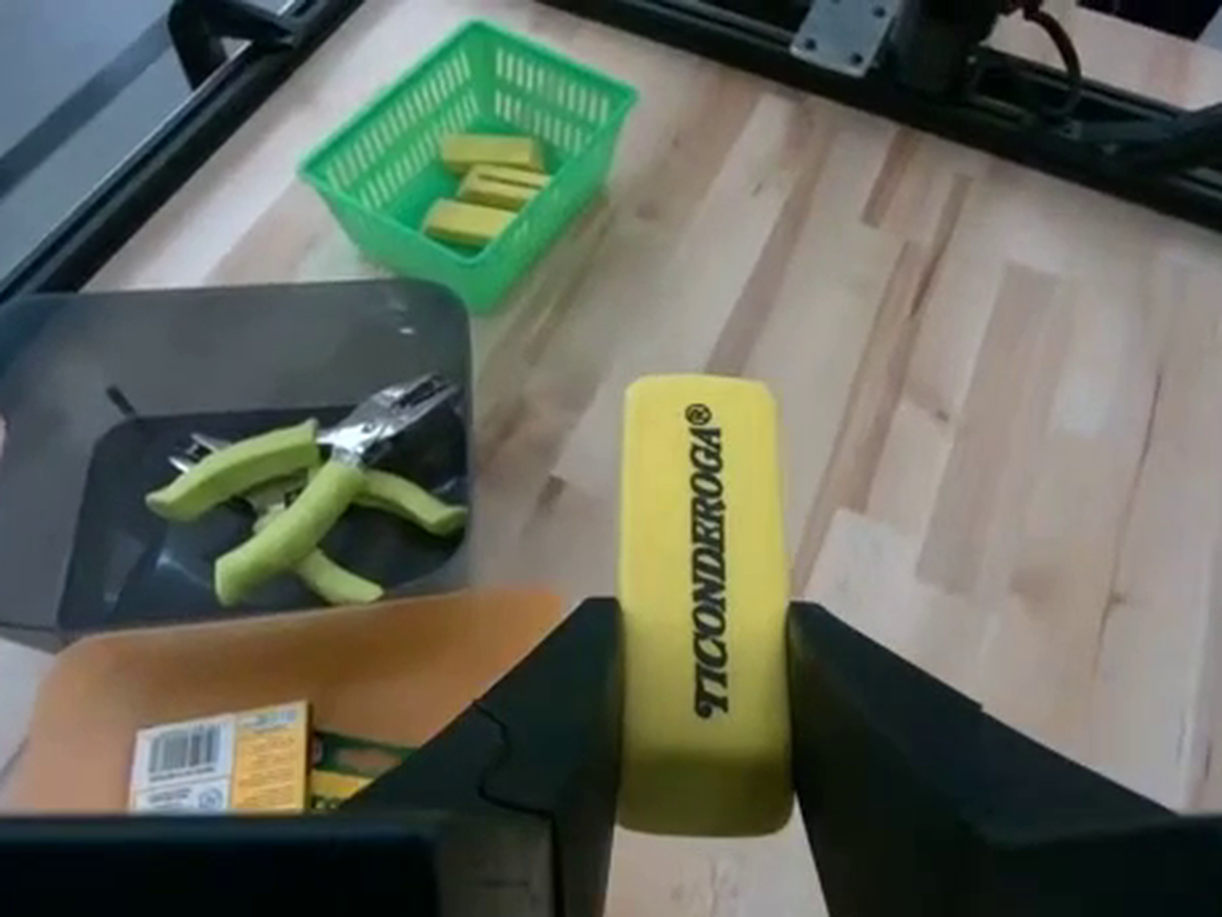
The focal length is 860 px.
Input: The yellow block printed TICONDEROGA at [699, 599] — how wide is it in reality?
Output: 19 mm
Input: how long the yellow block printed TICONDEROGA at [699, 599] is?
A: 6 mm
B: 27 mm
C: 13 mm
D: 58 mm
Output: D
Input: Measure the yellow-green box at [221, 758] to the green basket at [375, 163], straight line.
A: 303 mm
B: 214 mm
Output: A
Input: I need the actual distance from the yellow block printed TICONDEROGA at [699, 599] to the dark tray at [17, 519], not the on-screen one.
A: 356 mm
B: 179 mm
C: 708 mm
D: 90 mm
Output: A
